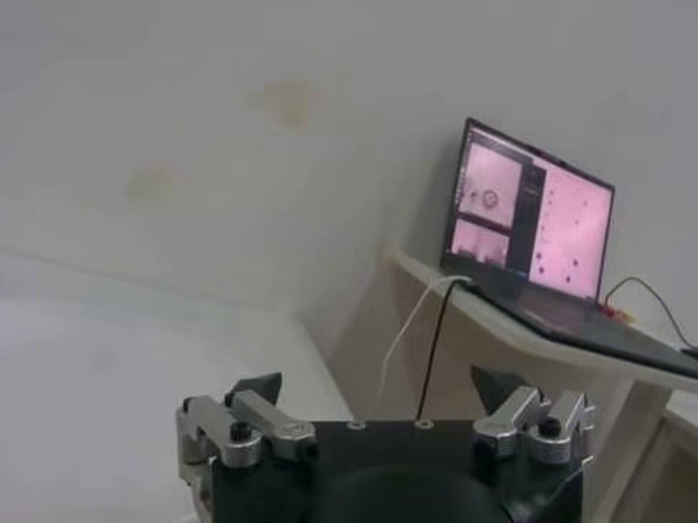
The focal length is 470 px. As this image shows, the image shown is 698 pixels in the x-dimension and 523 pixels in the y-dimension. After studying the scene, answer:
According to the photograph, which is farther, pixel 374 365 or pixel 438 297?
pixel 374 365

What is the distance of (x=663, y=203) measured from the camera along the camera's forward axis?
998 mm

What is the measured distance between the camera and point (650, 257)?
3.364 feet

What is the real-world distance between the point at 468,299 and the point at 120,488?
0.436 meters

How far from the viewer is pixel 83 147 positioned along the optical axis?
0.630 m

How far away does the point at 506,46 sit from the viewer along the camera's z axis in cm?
79.5

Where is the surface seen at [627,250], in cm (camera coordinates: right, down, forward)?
(60.2, -2.3, 99.5)

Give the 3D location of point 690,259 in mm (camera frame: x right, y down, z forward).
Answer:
(802, -5, 1076)

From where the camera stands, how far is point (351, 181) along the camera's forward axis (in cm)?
76.8

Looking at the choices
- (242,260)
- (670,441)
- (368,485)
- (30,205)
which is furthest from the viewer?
(670,441)

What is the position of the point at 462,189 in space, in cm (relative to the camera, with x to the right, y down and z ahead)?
(18.5, -11.7, 76.1)

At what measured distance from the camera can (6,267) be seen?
578 millimetres

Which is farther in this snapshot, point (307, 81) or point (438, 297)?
point (307, 81)

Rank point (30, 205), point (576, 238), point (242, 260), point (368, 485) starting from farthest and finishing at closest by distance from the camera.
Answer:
1. point (576, 238)
2. point (242, 260)
3. point (30, 205)
4. point (368, 485)

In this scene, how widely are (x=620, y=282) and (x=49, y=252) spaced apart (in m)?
1.057

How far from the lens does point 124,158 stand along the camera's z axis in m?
0.649

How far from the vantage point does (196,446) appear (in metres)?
0.165

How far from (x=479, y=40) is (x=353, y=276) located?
0.447 metres

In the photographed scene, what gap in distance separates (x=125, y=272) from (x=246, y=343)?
219 mm

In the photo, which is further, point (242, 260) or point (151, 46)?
point (242, 260)

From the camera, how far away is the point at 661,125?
94.1 cm

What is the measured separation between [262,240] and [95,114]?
282 mm

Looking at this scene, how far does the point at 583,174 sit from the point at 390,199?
0.388m
